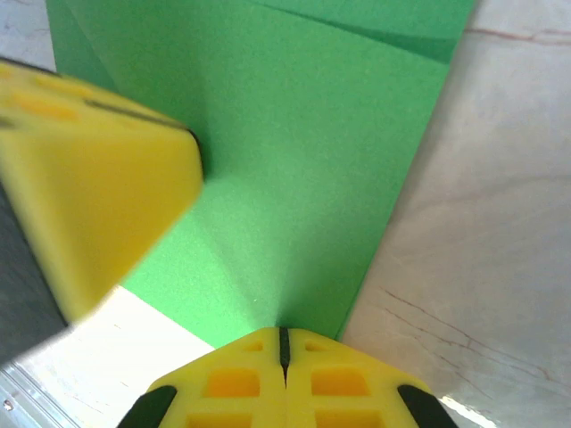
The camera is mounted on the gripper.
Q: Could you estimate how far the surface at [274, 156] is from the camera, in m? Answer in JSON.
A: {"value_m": 0.072}
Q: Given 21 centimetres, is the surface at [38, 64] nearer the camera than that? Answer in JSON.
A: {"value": true}
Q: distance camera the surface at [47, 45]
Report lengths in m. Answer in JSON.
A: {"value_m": 0.095}
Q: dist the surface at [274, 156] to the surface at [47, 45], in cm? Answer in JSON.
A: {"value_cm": 7.5}
